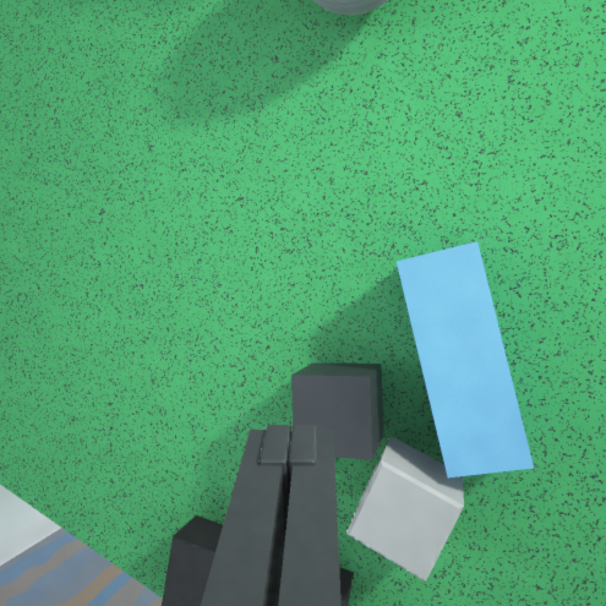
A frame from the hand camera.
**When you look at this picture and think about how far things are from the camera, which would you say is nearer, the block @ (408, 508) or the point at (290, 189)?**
the block @ (408, 508)

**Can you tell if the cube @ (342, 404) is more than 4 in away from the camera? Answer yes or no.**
yes

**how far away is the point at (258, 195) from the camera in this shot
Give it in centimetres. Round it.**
about 25 cm

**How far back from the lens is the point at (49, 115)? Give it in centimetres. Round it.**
about 28 cm

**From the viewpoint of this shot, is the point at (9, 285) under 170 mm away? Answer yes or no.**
no

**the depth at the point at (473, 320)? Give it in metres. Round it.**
about 0.19 m

